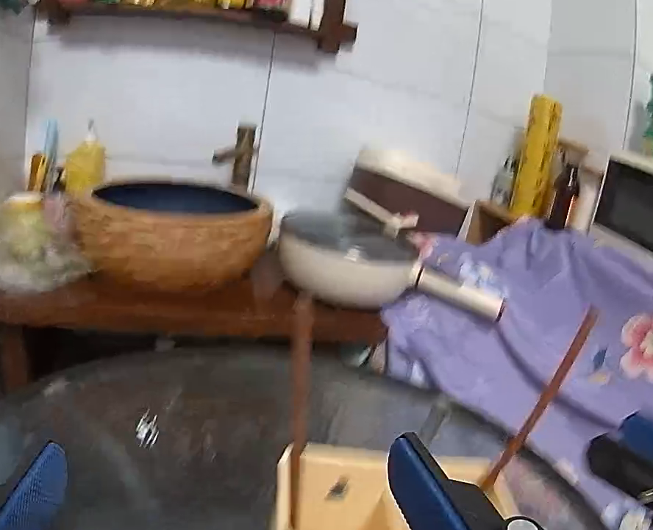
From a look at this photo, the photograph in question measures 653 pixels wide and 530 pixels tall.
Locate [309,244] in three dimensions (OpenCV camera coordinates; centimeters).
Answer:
(-3.0, -3.6, 79.5)

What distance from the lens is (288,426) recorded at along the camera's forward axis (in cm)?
49.8

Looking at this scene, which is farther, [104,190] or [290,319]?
[104,190]

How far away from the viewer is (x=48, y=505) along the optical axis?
8.0cm

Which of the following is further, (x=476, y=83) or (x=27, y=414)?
(x=476, y=83)

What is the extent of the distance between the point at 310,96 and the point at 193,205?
41.5 centimetres

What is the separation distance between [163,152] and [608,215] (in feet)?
3.680

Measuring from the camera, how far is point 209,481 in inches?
15.26

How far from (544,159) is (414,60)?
446mm

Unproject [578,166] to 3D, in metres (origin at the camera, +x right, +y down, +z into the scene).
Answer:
(0.682, -0.272, 1.052)

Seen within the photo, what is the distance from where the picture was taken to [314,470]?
248 millimetres

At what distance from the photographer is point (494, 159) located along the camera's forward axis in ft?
4.364

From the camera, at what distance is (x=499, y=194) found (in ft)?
4.343

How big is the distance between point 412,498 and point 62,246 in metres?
0.790

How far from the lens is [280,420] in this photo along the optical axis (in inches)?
19.96

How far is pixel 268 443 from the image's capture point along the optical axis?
1.517 ft

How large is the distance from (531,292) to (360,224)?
1.400ft

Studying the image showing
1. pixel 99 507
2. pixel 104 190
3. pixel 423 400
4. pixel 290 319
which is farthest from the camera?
pixel 104 190

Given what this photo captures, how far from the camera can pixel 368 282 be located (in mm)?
805

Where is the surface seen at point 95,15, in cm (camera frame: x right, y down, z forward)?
(-49.7, -61.1, 84.4)

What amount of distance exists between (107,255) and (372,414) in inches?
19.72

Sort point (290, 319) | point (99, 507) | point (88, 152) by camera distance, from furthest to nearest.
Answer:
1. point (88, 152)
2. point (290, 319)
3. point (99, 507)

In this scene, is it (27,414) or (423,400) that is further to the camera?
(423,400)
